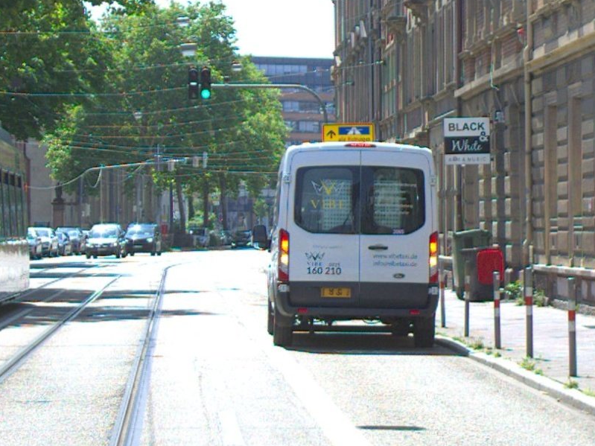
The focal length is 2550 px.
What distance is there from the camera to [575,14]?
42339mm

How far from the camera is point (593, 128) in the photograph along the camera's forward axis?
4092 centimetres

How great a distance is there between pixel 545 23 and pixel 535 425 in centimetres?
2703

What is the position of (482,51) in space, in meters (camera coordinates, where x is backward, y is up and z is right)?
(-54.76, 3.66, 3.95)

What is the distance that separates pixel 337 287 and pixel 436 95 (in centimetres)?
3749

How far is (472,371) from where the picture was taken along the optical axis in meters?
26.8

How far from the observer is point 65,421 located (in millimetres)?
19869

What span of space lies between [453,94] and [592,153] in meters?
21.0

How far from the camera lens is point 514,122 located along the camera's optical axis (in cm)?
5041

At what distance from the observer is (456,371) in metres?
26.7

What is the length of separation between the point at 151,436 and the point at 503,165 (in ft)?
120

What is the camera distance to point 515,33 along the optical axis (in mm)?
50116

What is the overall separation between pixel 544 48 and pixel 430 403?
85.0 feet

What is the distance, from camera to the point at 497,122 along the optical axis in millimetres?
50250

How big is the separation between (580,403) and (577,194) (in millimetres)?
21273

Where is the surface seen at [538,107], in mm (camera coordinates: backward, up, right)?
(-47980, 2149, 4503)

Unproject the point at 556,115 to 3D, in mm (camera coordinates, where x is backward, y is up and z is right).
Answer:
(-44925, 1881, 4542)

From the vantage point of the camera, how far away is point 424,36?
229 feet
